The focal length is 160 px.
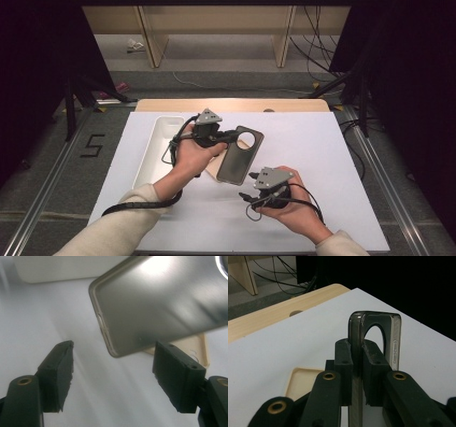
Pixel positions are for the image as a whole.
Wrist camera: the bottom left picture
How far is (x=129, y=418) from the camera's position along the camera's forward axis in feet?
0.576

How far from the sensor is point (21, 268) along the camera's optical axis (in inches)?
8.73

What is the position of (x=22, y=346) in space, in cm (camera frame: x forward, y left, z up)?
(18.6, 11.6, -0.7)

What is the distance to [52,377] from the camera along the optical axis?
0.214 ft

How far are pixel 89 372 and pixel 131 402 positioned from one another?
0.203ft

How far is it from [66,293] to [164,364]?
0.222 m

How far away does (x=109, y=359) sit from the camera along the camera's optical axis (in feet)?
0.692

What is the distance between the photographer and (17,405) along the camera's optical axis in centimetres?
4.9

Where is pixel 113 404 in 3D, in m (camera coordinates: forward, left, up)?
(0.179, 0.001, -0.073)

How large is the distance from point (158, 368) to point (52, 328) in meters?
0.165

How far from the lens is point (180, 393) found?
7.8 cm

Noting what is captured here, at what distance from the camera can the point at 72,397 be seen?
0.171 m

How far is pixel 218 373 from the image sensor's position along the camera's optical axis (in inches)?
9.80

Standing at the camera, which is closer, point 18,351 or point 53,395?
point 53,395

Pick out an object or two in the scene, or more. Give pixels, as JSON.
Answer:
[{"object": "case", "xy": [161, 306]}]

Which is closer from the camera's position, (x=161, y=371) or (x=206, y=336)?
(x=161, y=371)

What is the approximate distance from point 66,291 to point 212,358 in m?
0.266

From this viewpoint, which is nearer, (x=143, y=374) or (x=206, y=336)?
(x=143, y=374)
